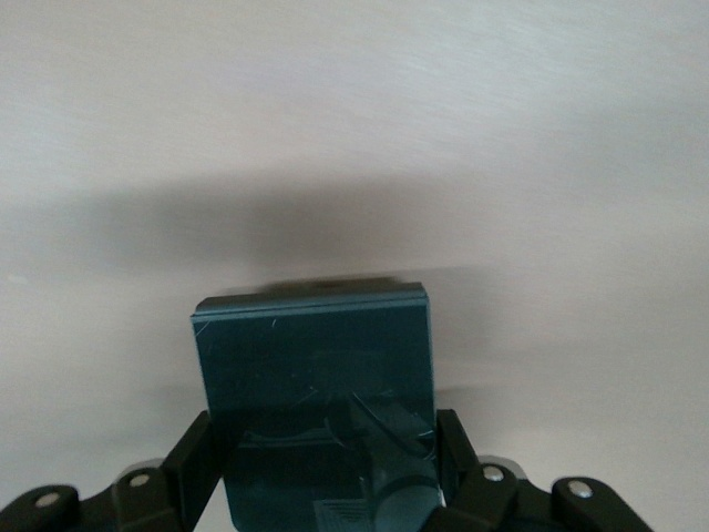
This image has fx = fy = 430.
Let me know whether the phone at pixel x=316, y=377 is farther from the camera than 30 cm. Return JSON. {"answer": false}
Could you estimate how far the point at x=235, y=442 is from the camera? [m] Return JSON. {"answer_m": 0.13}
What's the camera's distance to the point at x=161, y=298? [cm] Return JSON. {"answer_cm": 16}
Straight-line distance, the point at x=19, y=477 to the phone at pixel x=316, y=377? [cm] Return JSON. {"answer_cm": 15}
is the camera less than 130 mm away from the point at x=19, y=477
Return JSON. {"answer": false}
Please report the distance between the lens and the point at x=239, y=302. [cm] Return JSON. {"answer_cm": 13}
